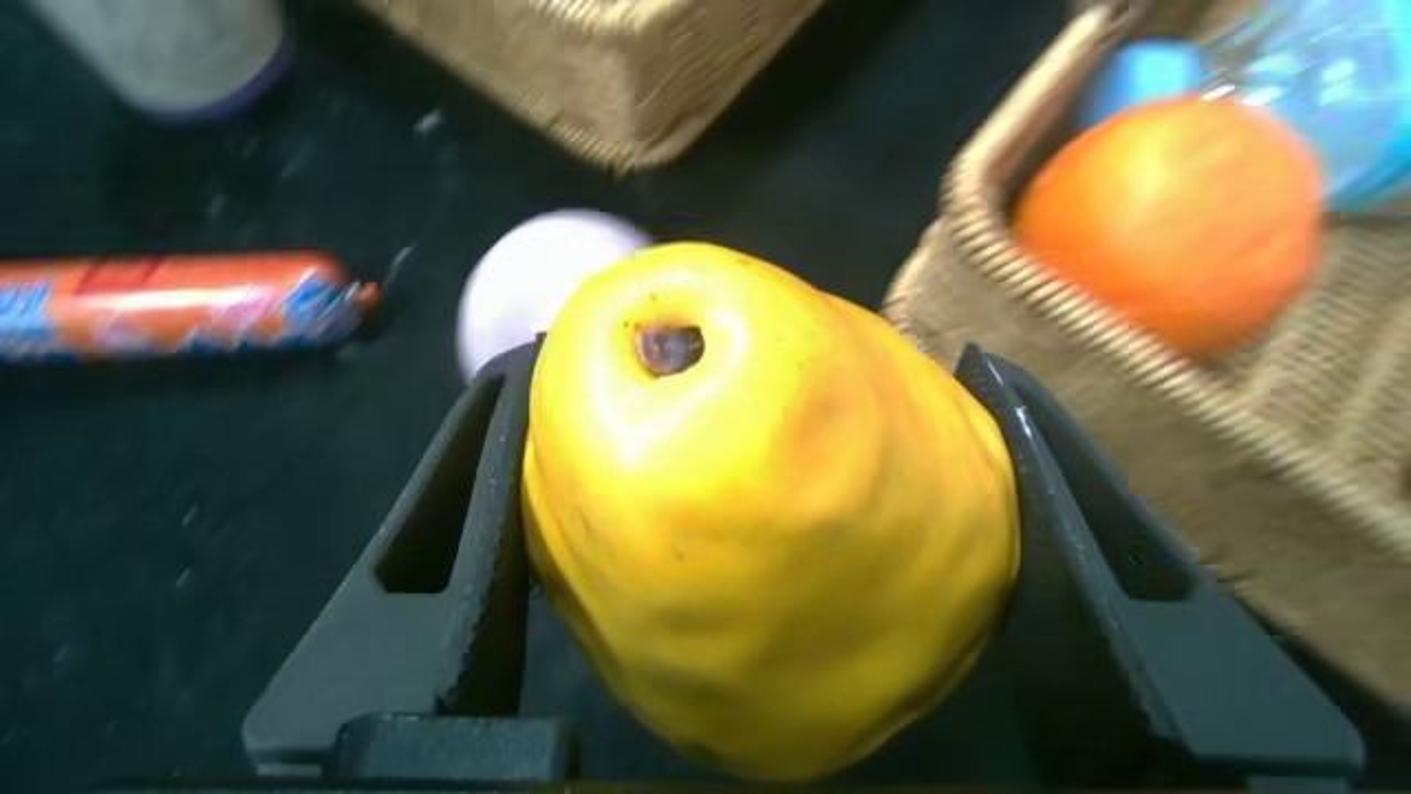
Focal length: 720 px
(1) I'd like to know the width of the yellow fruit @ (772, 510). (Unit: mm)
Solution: Somewhere near 65 mm.
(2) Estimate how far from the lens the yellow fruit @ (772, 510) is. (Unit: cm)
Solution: Looks like 6.9 cm.
